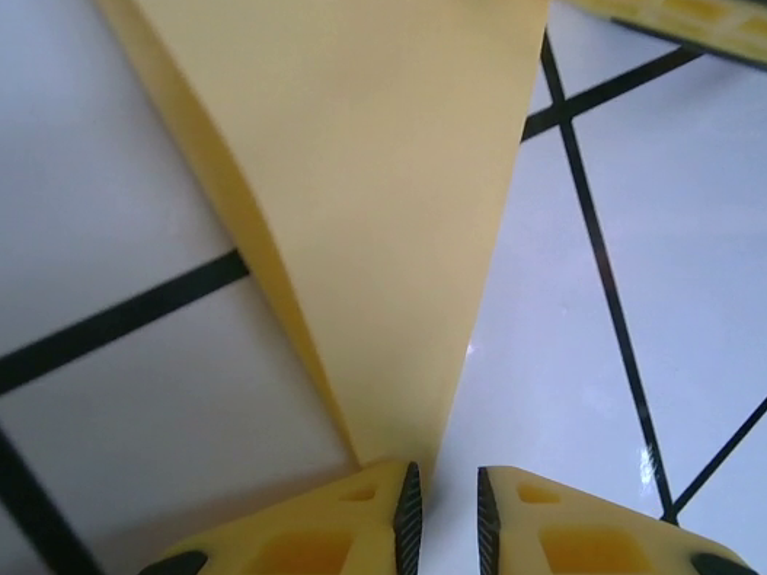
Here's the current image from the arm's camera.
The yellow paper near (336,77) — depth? 82 mm
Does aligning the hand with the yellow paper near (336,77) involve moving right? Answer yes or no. no
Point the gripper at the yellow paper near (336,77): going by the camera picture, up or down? up
